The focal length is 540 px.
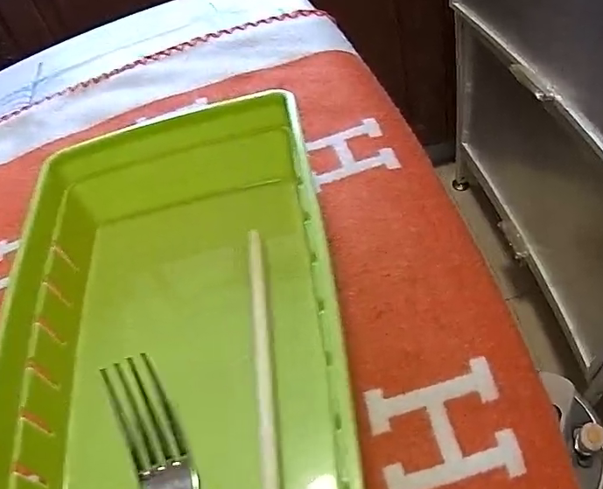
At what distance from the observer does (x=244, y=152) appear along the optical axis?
0.24 m

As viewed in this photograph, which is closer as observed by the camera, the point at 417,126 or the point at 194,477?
the point at 194,477

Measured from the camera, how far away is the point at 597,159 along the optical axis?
0.57 m

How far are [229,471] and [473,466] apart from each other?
0.08 meters

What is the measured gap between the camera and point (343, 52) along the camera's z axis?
0.34 meters

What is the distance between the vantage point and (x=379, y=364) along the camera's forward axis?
18.5 centimetres

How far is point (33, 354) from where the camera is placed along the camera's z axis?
0.581ft

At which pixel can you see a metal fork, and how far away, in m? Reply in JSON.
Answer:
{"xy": [154, 435], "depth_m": 0.175}

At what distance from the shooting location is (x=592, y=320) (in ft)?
2.30

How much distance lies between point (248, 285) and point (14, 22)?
782 millimetres

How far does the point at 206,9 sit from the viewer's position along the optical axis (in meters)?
0.44

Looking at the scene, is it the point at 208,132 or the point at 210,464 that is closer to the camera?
the point at 210,464

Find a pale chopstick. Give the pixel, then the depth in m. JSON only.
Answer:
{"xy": [263, 365], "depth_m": 0.188}

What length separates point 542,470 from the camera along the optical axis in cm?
15.0

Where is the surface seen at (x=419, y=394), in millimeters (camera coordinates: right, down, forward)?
(41, 50, 174)

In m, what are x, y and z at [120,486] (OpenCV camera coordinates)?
(-0.064, 0.084, 0.166)

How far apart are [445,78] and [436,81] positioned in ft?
0.07

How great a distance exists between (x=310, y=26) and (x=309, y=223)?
0.25m

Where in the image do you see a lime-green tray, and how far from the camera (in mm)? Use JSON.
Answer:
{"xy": [169, 129], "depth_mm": 234}

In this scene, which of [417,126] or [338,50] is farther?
[417,126]
